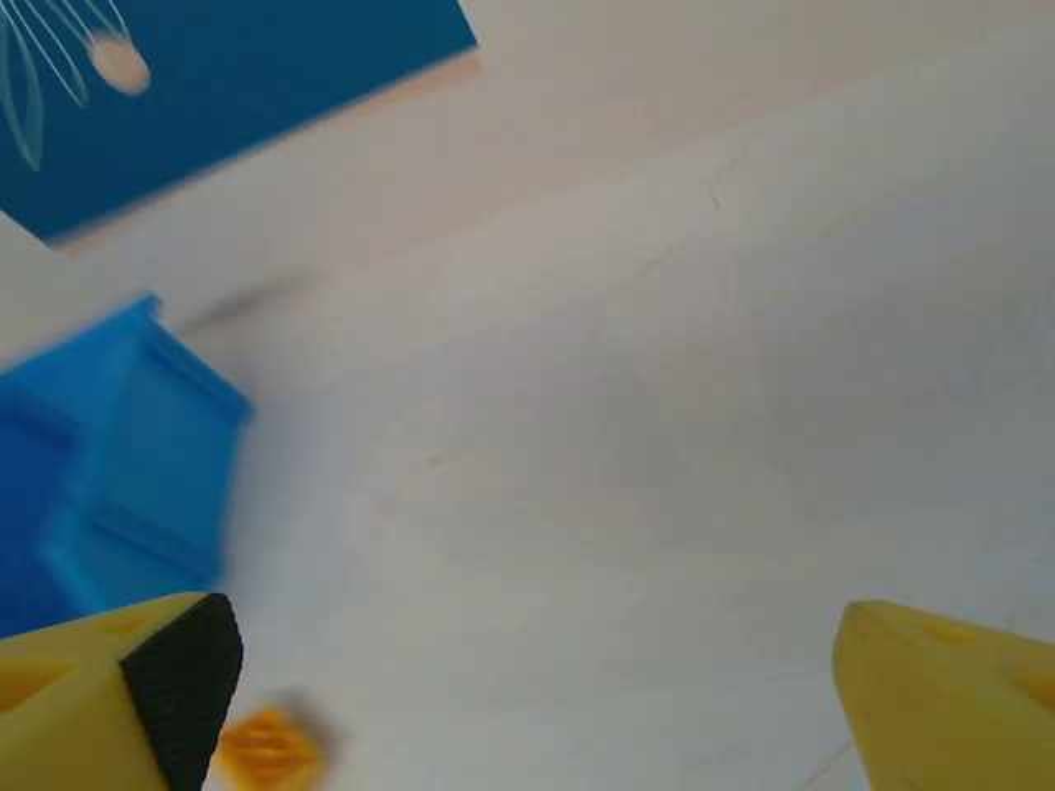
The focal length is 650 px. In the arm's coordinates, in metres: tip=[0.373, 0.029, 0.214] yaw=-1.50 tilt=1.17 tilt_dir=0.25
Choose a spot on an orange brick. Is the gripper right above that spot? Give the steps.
Orange brick: at (269, 747)
Where the gripper would land: below the picture
Error right in the picture ≈ -0.213 m
Error up in the picture ≈ 0.024 m
Picture right, in the arm's axes = (cos(yaw), sin(yaw)) = (cos(-1.50), sin(-1.50)) = (0.071, -0.997)
Picture up, in the arm's axes = (-sin(yaw), cos(yaw)) = (0.997, 0.071)
Move = error right · picture right + error up · picture up = -0.213 · (0.071, -0.997) + 0.024 · (0.997, 0.071) = (0.009, 0.214) m
New position = tip + move = (0.373, 0.029) + (0.009, 0.214) = (0.382, 0.243) m
Length of the move = √(0.009² + 0.214²) = 0.214 m
Lined up (within 0.02 m)? 0.214 ≥ 0.02, so no
